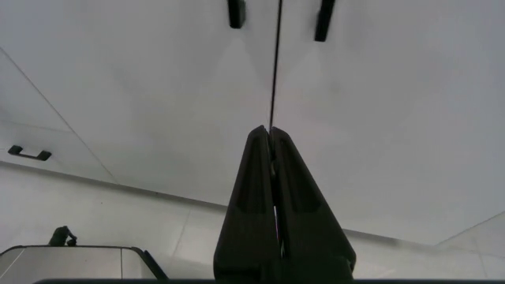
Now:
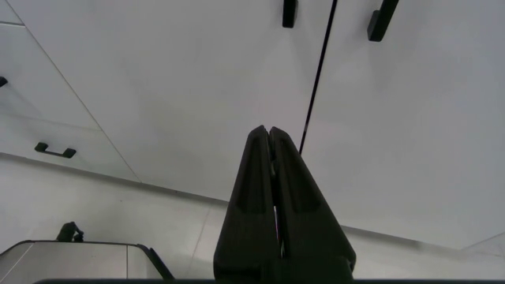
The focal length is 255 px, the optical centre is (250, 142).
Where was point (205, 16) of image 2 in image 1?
[157, 17]
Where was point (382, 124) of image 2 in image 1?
[343, 122]
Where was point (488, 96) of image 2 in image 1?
[438, 94]
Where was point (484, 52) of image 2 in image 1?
[427, 51]
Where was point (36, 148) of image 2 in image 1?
[10, 151]
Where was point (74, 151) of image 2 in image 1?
[49, 154]
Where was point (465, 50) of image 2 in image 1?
[409, 48]
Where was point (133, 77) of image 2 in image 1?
[96, 78]
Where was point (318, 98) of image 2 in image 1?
[278, 97]
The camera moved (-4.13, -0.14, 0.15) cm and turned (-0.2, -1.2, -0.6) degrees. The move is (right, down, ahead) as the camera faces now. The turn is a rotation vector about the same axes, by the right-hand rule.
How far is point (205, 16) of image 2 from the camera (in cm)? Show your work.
Same point in image 1: (157, 17)
Lens distortion: small
Corrected for the turn = (157, 17) rotated by (0.2, 1.2, 0.6) degrees = (164, 16)
Parallax in x = 164 − 205 = -41 px
Pixels from centre = 164 − 250 = -86 px
Depth = (focal length × move right − pixels from centre × move ahead) ÷ parallax = (255 × (-4.13) − (-86) × 0.15) ÷ (-41) = (-1053.15 − (-12.9)) ÷ (-41) = -1040.25 ÷ (-41) = 25.4 cm
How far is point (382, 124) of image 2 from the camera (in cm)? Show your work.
Same point in image 1: (343, 122)
Lens distortion: small
Corrected for the turn = (343, 122) rotated by (0.2, 1.2, 0.6) degrees = (349, 122)
Parallax in x = 349 − 382 = -33 px
Pixels from centre = 349 − 250 = 99 px
Depth = (focal length × move right − pixels from centre × move ahead) ÷ parallax = (255 × (-4.13) − 99 × 0.15) ÷ (-33) = (-1053.15 − 14.85) ÷ (-33) = -1068 ÷ (-33) = 32.4 cm
